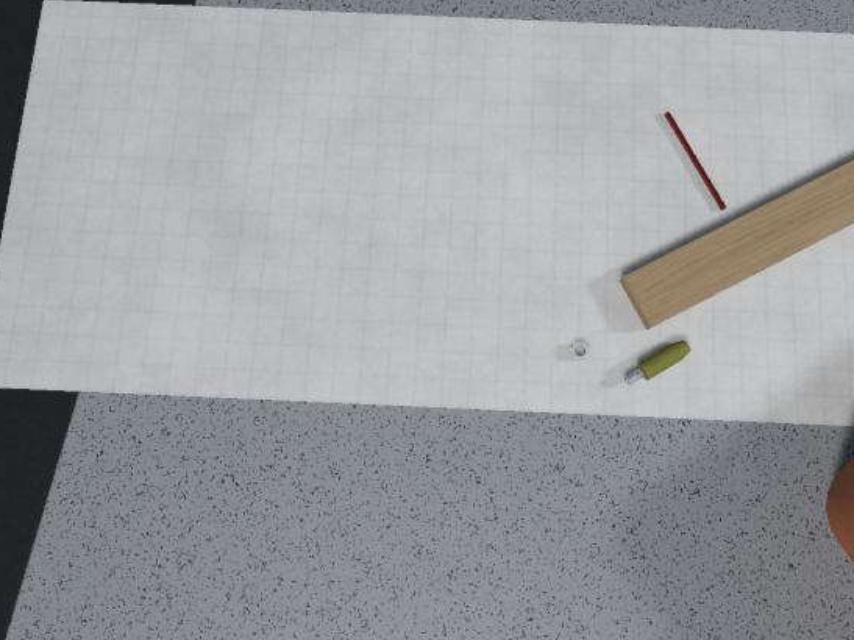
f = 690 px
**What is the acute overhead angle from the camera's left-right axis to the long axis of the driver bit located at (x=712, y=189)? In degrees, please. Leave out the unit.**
64

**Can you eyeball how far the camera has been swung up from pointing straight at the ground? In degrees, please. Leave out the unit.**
10

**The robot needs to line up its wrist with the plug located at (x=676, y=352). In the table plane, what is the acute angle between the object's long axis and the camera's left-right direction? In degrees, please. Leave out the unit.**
30

